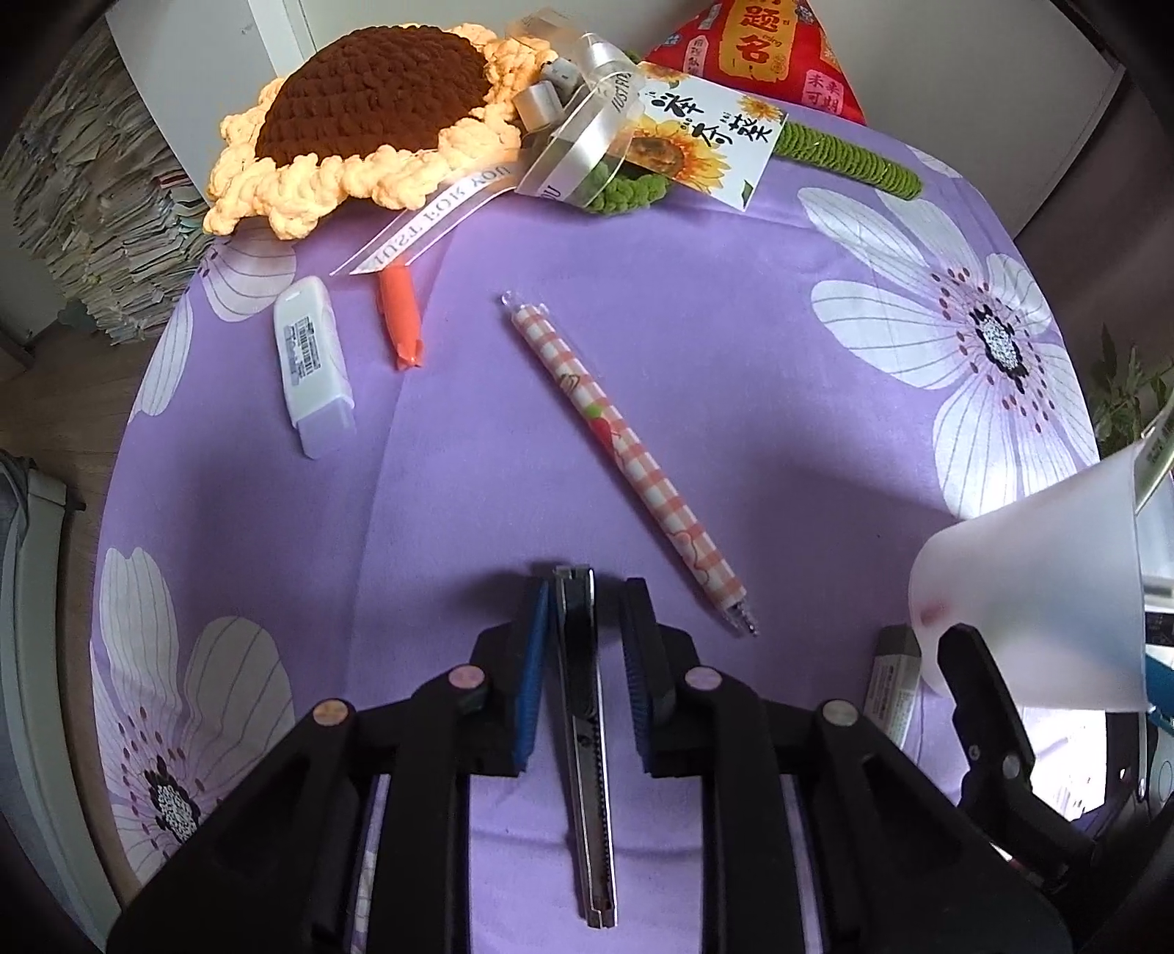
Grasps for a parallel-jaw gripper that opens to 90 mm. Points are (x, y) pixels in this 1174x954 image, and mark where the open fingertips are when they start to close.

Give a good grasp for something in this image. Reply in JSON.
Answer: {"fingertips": [[272, 387], [368, 332]]}

